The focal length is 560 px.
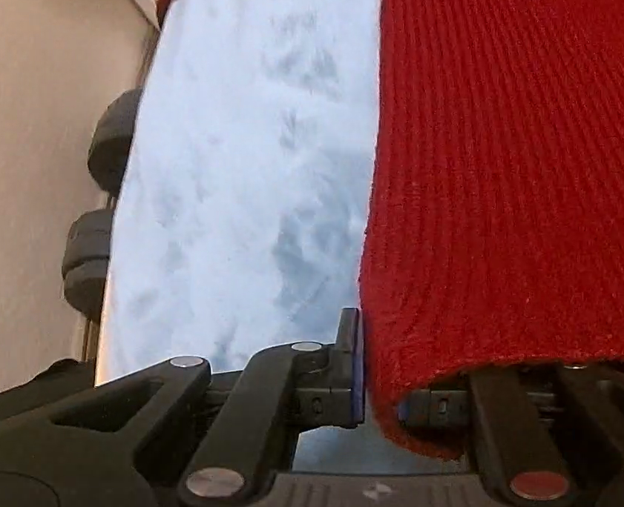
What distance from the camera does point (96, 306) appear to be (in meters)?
0.81

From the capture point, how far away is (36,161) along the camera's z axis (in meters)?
0.80

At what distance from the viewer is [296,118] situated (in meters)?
0.29

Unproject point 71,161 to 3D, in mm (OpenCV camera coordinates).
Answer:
(-418, -147, 884)

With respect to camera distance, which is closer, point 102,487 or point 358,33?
point 102,487

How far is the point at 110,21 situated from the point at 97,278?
0.59m

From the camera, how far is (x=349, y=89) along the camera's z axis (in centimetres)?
28.8

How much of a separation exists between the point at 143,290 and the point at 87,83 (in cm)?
81.9

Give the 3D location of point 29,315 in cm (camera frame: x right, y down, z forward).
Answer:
(-42.0, 10.0, 74.4)

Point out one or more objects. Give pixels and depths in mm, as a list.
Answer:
- pale blue bed (249, 153): 293 mm

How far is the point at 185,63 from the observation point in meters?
0.36

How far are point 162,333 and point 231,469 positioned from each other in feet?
0.65

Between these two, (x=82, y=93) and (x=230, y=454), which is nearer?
(x=230, y=454)

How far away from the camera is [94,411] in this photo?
0.08m

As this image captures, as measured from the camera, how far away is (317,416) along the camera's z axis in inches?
4.17

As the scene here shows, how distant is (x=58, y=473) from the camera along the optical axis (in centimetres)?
6.3

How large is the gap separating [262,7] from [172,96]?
0.09 metres

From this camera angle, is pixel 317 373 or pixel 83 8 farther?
pixel 83 8
